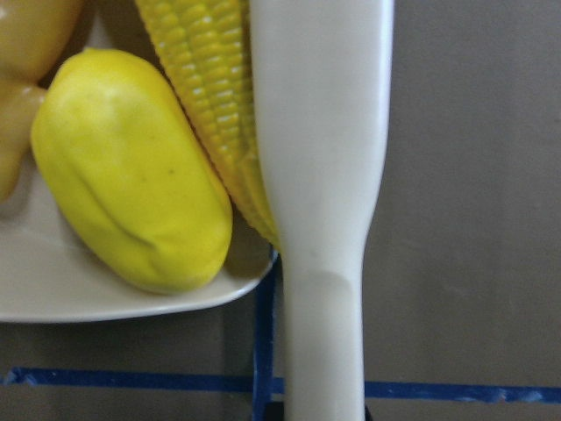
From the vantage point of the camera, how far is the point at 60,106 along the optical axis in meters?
0.131

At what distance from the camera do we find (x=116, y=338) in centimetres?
20.6

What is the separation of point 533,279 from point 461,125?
86 mm

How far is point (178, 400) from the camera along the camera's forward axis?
214 millimetres

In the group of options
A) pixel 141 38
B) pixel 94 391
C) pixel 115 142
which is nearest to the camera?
pixel 115 142

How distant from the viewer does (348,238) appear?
11.9cm

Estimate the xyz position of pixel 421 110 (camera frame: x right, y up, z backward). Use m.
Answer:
(0.062, 0.044, -0.180)

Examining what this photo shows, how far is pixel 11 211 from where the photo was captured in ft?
0.618

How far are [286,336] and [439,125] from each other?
117 millimetres

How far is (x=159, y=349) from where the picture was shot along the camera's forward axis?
0.680 feet

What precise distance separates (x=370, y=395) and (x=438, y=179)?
11.8 cm

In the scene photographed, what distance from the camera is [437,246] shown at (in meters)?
0.195

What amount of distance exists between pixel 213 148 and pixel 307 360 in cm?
7.3

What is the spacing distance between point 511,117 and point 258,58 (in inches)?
5.05

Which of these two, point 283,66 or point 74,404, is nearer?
point 283,66

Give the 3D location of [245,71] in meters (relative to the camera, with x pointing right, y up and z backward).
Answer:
(-0.011, 0.042, -0.123)

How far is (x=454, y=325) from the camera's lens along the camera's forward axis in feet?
0.673

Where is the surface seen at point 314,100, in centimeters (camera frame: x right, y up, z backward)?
(0.9, 3.0, -11.2)

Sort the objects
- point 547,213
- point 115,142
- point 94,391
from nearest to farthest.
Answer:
point 115,142 → point 547,213 → point 94,391

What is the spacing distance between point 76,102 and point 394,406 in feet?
0.677

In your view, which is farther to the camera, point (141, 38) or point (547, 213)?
point (547, 213)

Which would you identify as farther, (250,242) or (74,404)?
(74,404)

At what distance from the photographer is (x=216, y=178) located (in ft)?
0.475
